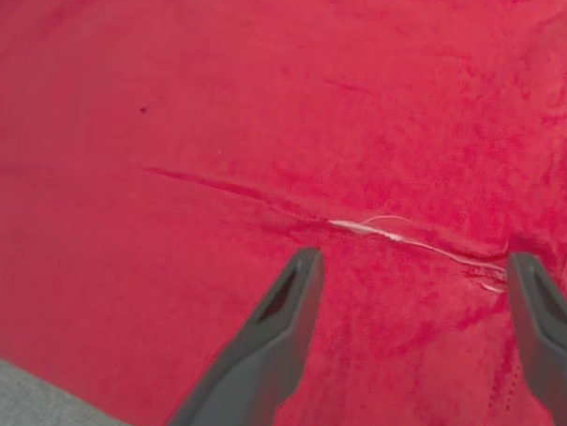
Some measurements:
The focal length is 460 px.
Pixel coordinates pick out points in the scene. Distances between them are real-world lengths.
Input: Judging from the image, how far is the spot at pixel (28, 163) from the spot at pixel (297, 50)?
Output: Roughly 13.7 cm
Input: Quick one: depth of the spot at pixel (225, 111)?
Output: Roughly 22.0 cm
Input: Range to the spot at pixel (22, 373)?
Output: Roughly 19.9 cm
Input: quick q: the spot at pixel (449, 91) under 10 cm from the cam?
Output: No
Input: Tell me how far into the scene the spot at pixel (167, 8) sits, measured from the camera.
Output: Roughly 27.3 cm
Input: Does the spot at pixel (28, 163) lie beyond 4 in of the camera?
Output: Yes
